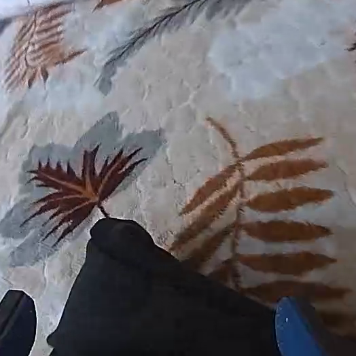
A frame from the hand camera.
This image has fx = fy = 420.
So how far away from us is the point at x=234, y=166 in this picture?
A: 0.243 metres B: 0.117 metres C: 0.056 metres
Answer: A
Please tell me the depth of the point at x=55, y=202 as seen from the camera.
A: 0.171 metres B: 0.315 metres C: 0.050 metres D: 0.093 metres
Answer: B
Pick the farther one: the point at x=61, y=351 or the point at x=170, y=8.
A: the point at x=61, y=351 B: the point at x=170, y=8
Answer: B
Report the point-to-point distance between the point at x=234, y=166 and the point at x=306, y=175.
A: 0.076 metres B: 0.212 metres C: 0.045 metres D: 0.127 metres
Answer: C
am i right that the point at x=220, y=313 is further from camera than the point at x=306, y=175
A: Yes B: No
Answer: B
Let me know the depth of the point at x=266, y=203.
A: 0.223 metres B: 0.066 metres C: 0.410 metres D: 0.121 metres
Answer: A
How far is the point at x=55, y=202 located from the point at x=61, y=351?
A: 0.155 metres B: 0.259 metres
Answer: A
